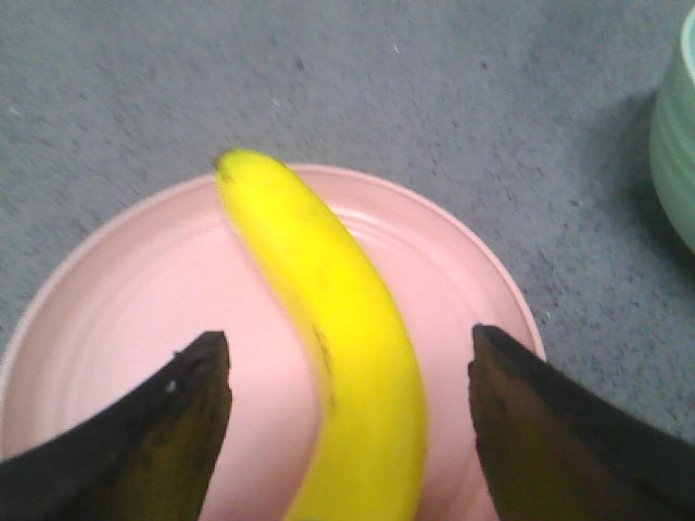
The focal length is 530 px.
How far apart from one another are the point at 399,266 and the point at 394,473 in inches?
4.32

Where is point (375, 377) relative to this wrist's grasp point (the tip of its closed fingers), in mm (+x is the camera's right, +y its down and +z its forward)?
(9, 11, 55)

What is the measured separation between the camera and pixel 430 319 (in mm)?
236

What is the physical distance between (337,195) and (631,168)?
179 millimetres

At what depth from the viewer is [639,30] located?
40.9 centimetres

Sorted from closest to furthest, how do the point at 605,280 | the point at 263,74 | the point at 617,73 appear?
the point at 605,280 → the point at 263,74 → the point at 617,73

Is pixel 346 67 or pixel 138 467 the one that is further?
pixel 346 67

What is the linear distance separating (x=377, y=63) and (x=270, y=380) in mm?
226

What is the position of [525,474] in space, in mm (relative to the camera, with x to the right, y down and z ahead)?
(28, 38, 86)

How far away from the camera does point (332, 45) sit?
362mm

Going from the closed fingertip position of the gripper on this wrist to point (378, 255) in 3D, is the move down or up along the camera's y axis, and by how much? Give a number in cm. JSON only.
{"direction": "up", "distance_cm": 2.5}

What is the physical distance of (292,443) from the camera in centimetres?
20.3

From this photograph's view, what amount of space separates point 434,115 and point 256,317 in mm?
173

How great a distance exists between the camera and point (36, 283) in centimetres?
23.5

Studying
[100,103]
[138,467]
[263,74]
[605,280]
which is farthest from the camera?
[263,74]

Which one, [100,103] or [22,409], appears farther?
[100,103]

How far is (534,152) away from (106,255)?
0.236 meters

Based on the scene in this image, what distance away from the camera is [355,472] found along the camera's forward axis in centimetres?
15.7

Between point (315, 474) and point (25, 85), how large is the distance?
278 millimetres

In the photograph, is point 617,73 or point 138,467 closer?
point 138,467

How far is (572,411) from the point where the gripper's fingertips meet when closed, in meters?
0.051

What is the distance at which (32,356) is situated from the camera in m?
0.197

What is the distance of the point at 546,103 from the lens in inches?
13.57

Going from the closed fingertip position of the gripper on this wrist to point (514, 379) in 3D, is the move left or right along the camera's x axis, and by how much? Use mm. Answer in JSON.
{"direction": "right", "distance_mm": 28}

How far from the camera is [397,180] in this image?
0.293m

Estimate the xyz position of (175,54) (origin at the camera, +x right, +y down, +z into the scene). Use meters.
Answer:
(-0.109, -0.116, 0.339)

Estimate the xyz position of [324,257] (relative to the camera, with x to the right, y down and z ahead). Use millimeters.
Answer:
(-9, 7, 194)
